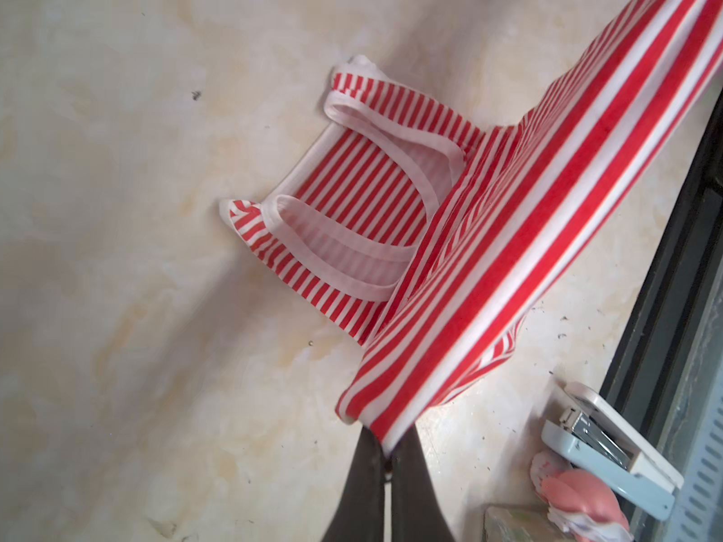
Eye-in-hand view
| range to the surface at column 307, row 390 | 23.5 centimeters |
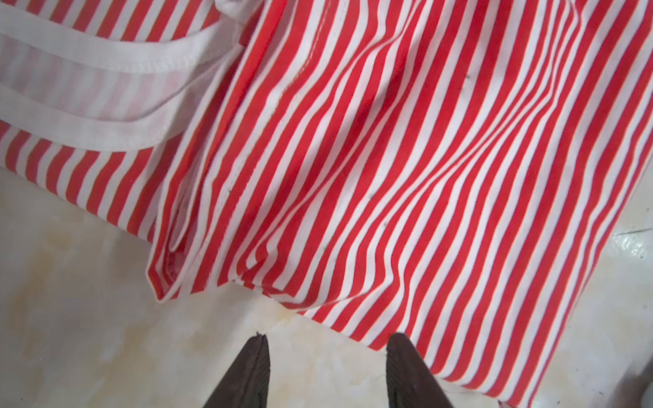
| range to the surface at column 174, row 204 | 14.0 centimeters |
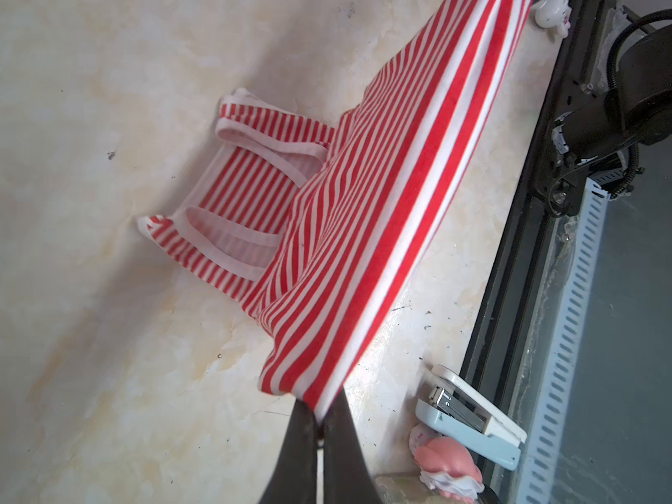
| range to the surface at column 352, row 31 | 35.5 centimeters |
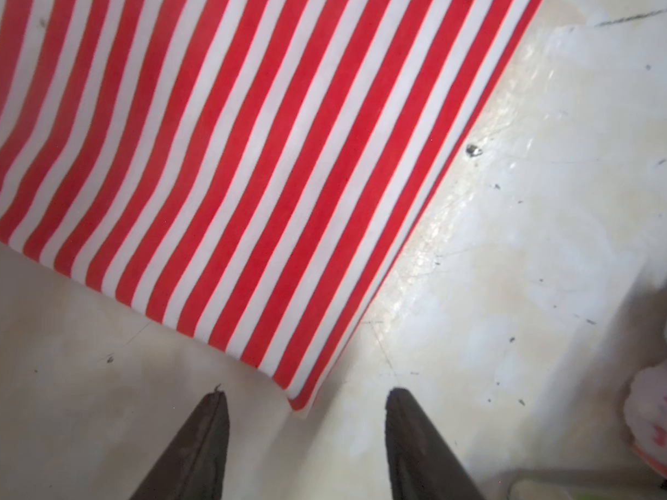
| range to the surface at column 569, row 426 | 14.1 centimeters |
